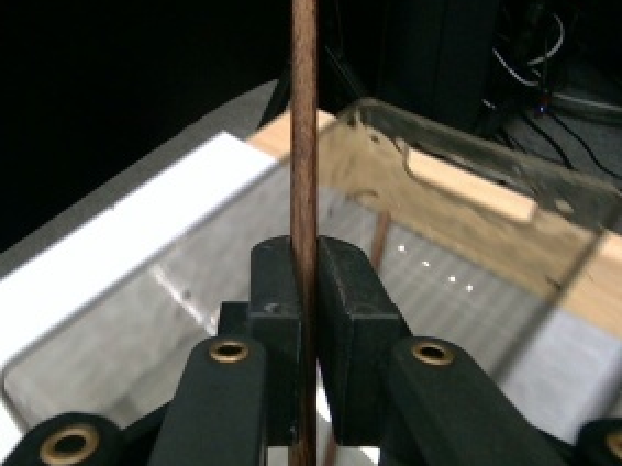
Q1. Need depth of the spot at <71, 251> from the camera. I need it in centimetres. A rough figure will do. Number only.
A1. 34

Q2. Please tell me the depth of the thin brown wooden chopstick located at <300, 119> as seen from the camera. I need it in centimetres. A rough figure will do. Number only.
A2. 10

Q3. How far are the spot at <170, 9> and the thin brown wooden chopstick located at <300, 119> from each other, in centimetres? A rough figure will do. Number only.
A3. 125

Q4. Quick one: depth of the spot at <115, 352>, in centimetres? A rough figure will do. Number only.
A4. 24

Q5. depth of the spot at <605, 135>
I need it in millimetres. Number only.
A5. 1441

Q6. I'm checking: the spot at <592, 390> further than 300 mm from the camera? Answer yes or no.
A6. no

